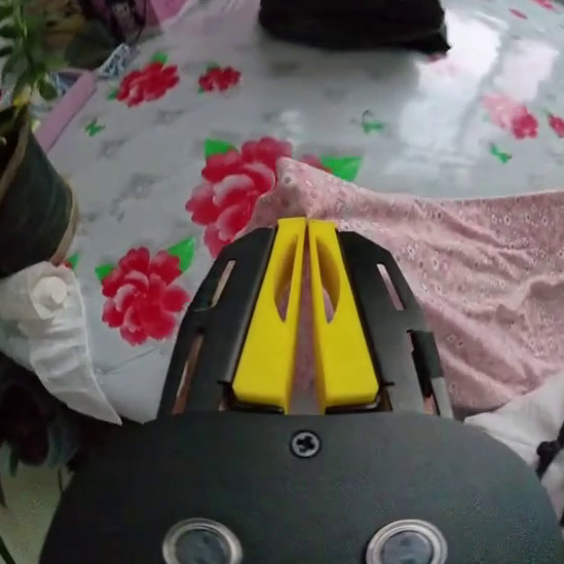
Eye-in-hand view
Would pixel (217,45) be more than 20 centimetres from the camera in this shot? Yes
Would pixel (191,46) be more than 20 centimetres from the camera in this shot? Yes
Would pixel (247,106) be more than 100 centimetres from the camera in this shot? No
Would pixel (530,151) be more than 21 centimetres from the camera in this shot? Yes
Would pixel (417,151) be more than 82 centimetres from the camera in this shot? No
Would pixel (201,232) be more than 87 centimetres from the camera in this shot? No
